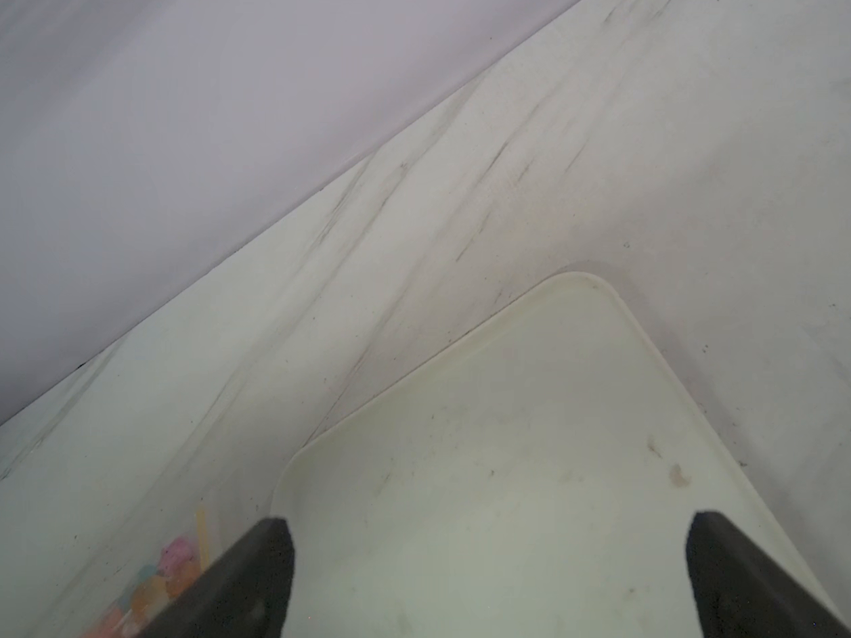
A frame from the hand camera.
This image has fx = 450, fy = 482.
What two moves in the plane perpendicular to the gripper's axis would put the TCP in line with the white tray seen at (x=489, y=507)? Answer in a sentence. It's 0.003 m right and 0.133 m down in the gripper's frame.
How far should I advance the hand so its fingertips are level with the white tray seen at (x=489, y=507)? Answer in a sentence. The approach-axis offset between the TCP and the white tray seen at (x=489, y=507) is 0.113 m.
